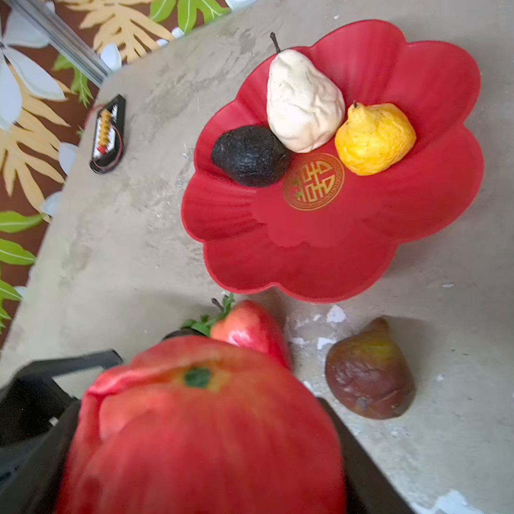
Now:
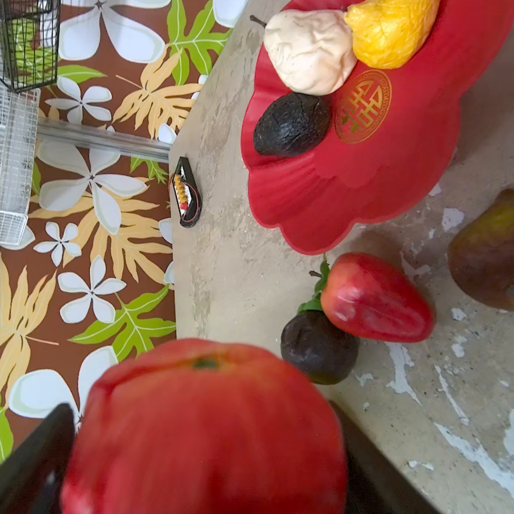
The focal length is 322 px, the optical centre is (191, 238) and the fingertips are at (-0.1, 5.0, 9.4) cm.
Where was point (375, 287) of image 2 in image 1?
[264, 344]
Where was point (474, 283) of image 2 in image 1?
[339, 383]
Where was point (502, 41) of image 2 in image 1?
[445, 226]
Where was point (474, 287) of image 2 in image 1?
[337, 385]
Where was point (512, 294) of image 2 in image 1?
[359, 403]
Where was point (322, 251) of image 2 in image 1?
[236, 290]
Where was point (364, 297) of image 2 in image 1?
[254, 348]
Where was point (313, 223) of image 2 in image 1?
[233, 257]
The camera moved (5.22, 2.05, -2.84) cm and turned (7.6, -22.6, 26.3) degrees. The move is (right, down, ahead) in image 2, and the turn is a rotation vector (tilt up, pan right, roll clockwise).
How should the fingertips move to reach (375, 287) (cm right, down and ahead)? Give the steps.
In image 1: (264, 344)
Lens distortion: small
Without the rotation = (264, 344) rotated by (-7.6, 22.6, -26.3) degrees = (492, 333)
Shift in x = 492 - 375 = 117 px
Pixels from centre = 492 - 191 = 301 px
Depth = (focal length · move right - pixels from centre · move ahead) / shift = (322 · 5.22 - 301 · (-2.84)) / 117 = (1680.84 - (-854.84)) / 117 = 2535.68 / 117 = 21.7 cm
Right of the camera ≈ 12.4 cm
Down from the camera ≈ 3.1 cm
Offset = (right, down, depth) - fingertips = (12.4, 3.1, 21.7) - (-0.1, 5.0, 9.4) = (12.5, -1.9, 12.3) cm
Between the fingers? no
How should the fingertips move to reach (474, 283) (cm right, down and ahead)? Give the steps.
In image 1: (339, 383)
Lens distortion: small
Without the rotation = (339, 383) rotated by (-7.6, 22.6, -26.3) degrees = (656, 348)
Shift in x = 656 - 474 = 182 px
Pixels from centre = 656 - 191 = 465 px
Depth = (focal length · move right - pixels from centre · move ahead) / shift = (322 · 5.22 - 465 · (-2.84)) / 182 = (1680.84 - (-1320.6)) / 182 = 3001.44 / 182 = 16.5 cm
Right of the camera = (x - centre x) · depth / focal length = (474 - 191) · 16.5 / 322 = 14.5 cm
Down from the camera = (y - centre y) · depth / focal length = (283 - 238) · 16.5 / 322 = 2.3 cm
Offset = (right, down, depth) - fingertips = (14.5, 2.3, 16.5) - (-0.1, 5.0, 9.4) = (14.6, -2.7, 7.1) cm
Between the fingers? no
